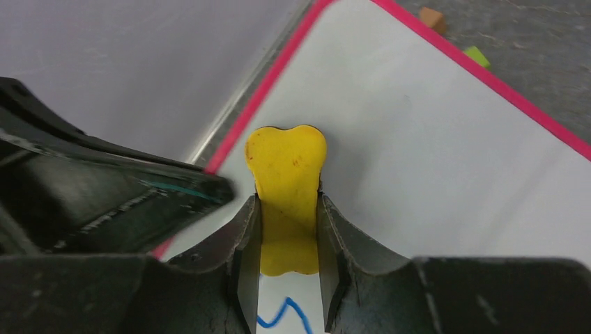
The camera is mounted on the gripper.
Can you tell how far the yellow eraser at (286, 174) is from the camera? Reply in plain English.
That's 135 mm.
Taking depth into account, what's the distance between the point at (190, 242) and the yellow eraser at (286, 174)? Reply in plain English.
That's roughly 65 mm.
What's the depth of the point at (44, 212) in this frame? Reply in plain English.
Close to 128 mm.
